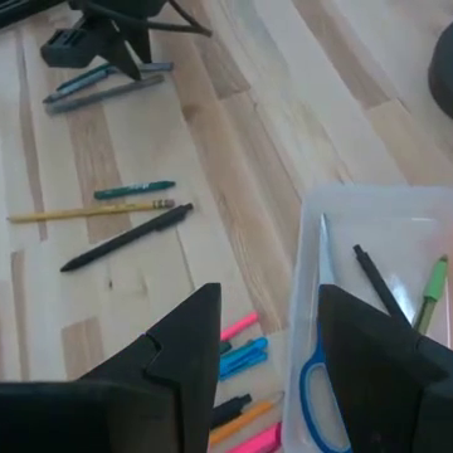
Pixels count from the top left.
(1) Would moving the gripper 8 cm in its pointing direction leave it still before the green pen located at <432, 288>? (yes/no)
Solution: Yes.
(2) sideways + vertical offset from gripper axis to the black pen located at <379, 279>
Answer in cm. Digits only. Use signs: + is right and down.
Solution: (11.1, 10.2)
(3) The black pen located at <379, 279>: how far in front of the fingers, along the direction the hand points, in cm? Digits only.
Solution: 20.6
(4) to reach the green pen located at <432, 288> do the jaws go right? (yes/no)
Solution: Yes.
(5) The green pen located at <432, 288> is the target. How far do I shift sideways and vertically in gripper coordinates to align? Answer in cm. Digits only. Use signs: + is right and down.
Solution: (14.5, 9.9)
